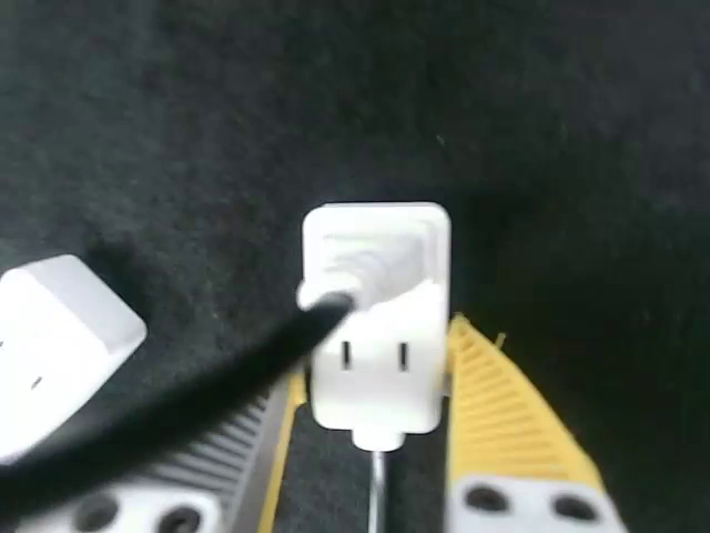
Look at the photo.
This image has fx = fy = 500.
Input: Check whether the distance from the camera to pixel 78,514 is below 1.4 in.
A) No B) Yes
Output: A)
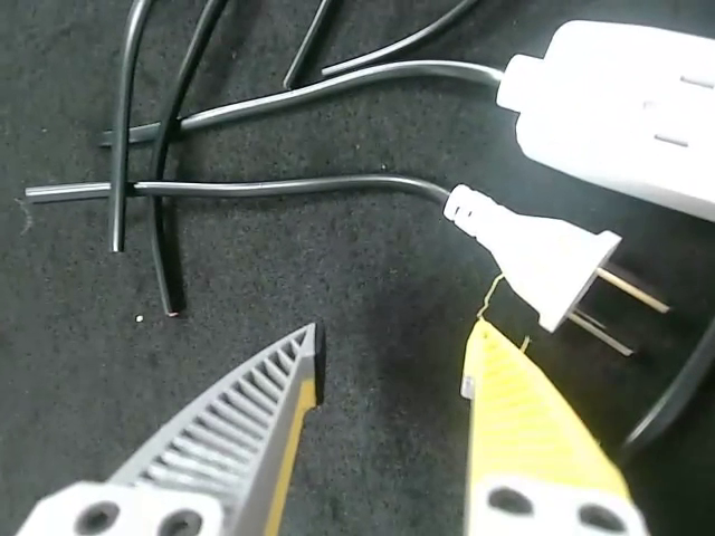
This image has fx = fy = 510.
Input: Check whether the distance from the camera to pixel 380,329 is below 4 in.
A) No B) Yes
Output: A)
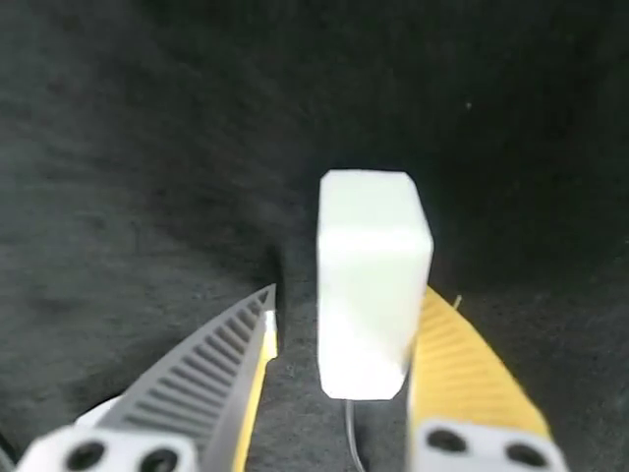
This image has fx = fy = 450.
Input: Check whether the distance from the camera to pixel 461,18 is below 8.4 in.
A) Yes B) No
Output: A)
